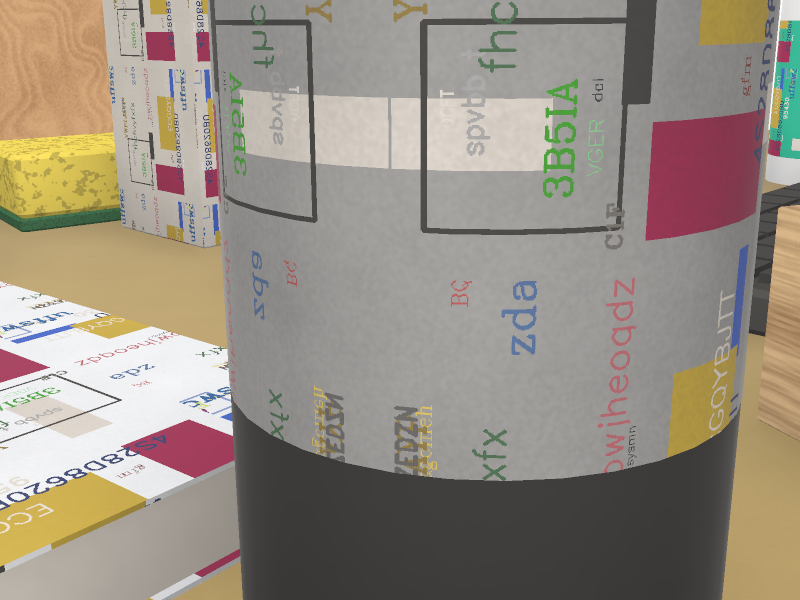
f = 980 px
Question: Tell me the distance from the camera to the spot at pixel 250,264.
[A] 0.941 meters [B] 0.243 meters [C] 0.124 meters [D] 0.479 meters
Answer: [C] 0.124 meters

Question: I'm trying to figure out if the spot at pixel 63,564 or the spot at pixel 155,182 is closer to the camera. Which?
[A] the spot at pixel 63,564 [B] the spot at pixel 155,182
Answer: [A] the spot at pixel 63,564

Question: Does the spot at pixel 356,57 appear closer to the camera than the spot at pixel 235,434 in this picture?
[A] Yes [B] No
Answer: [A] Yes

